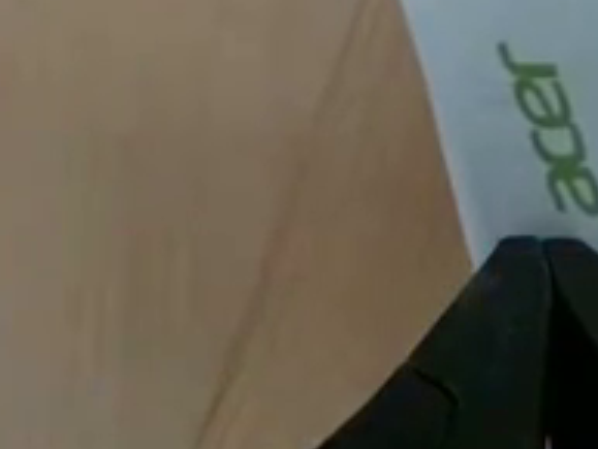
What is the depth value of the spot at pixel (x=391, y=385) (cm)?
7.2 centimeters
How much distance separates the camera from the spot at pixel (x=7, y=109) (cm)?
12.0 centimeters
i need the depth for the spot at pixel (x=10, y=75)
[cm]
11.9 centimeters
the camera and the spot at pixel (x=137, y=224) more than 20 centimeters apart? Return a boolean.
False
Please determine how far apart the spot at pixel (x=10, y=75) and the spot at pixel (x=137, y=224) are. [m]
0.023 meters
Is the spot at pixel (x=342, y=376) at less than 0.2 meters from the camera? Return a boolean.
True
